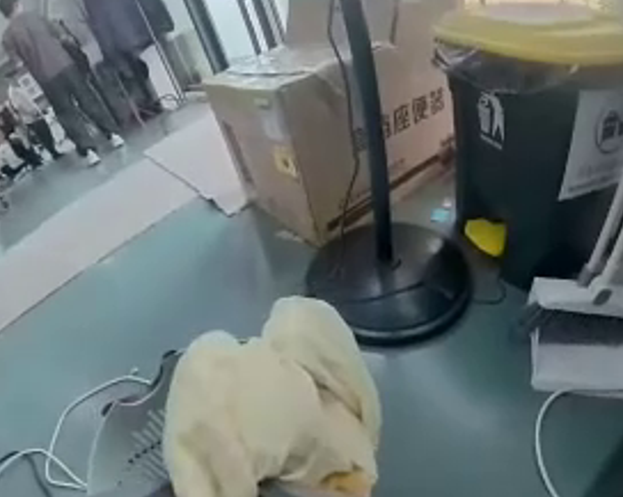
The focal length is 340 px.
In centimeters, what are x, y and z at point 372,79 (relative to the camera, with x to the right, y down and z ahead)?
(11.2, -29.3, 60.4)

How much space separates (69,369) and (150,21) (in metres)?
2.66

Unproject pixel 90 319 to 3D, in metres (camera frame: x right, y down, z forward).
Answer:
(-0.755, 0.229, 1.013)

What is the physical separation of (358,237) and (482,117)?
1.407 ft

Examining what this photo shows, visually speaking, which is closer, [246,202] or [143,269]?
[143,269]

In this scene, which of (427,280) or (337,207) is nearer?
(427,280)

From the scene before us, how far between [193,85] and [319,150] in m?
2.86

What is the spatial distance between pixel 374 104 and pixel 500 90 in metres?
0.21

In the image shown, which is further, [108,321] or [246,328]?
[108,321]

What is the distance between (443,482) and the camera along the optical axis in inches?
20.52

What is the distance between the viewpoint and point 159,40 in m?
2.57

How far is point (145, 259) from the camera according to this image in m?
1.21

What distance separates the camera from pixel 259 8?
1828 mm

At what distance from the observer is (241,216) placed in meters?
1.29

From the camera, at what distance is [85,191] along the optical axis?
6.855ft

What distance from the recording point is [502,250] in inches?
32.66

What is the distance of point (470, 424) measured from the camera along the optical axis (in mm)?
592
